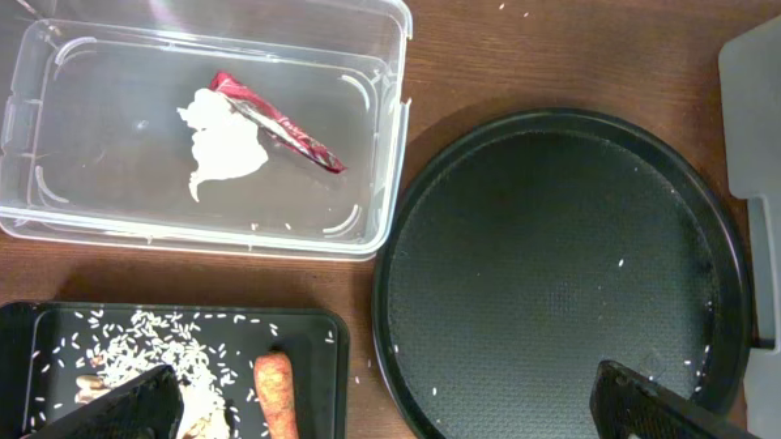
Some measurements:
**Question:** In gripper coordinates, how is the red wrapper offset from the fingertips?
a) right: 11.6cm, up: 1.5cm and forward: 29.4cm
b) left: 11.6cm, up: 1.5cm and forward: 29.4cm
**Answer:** b) left: 11.6cm, up: 1.5cm and forward: 29.4cm

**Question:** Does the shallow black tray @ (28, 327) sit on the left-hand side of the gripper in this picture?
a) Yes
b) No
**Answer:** a) Yes

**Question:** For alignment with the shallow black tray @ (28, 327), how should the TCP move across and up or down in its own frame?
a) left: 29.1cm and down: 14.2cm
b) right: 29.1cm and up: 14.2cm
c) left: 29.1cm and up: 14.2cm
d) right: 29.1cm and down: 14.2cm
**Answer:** a) left: 29.1cm and down: 14.2cm

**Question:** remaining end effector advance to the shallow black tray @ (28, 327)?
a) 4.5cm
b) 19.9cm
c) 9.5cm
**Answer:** b) 19.9cm

